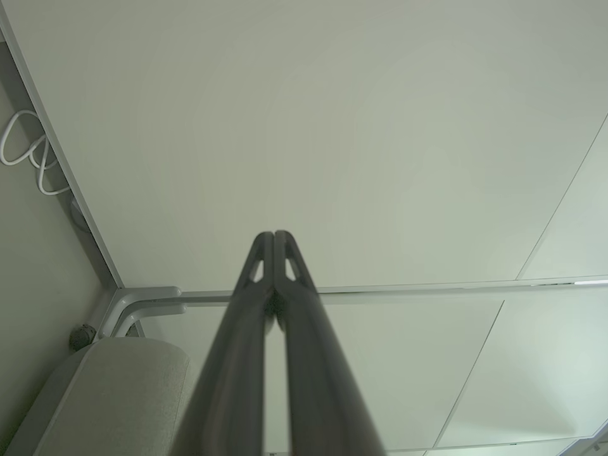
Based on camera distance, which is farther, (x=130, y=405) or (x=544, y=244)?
(x=544, y=244)

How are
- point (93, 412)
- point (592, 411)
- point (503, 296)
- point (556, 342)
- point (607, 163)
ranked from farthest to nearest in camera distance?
1. point (592, 411)
2. point (556, 342)
3. point (503, 296)
4. point (607, 163)
5. point (93, 412)

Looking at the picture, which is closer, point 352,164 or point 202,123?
point 202,123

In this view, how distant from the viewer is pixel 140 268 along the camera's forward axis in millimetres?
848

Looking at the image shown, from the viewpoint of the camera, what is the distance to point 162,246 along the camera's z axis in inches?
31.72

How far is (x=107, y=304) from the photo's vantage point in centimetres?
89.9

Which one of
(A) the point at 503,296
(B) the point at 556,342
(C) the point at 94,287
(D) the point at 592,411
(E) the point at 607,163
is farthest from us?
(D) the point at 592,411

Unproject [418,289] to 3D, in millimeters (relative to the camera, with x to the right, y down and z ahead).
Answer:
(341, 181, 951)

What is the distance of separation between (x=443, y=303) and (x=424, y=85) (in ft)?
2.14

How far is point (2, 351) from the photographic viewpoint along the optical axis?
552 millimetres

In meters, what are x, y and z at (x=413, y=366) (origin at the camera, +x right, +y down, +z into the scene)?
(0.400, 0.505, 1.168)

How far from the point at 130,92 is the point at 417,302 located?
0.93 meters

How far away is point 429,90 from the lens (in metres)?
0.62

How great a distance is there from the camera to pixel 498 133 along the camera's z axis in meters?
0.68

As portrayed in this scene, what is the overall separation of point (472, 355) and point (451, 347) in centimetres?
10.5

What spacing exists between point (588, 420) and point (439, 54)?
6.361 ft

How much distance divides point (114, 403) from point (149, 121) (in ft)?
1.81

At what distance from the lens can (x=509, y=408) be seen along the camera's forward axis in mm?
1404

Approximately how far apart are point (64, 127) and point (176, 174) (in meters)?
0.24

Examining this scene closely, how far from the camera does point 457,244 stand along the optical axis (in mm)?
866

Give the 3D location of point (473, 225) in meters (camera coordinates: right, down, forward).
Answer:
(0.437, -0.007, 0.828)

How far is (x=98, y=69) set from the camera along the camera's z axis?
21.38 inches

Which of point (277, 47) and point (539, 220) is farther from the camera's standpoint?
point (539, 220)
